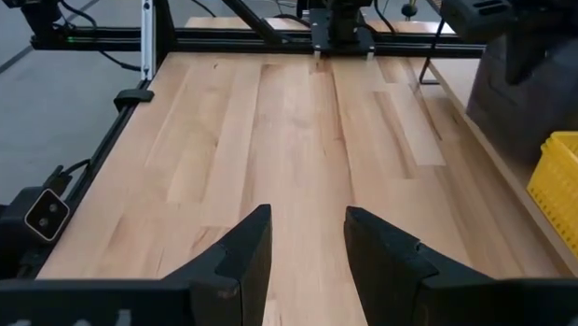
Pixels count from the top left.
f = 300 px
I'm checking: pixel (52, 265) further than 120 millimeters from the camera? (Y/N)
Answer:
Y
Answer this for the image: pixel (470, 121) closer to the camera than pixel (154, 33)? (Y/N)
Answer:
Y
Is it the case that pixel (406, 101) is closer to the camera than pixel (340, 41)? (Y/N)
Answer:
Y
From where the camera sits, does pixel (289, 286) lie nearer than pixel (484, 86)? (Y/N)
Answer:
Y
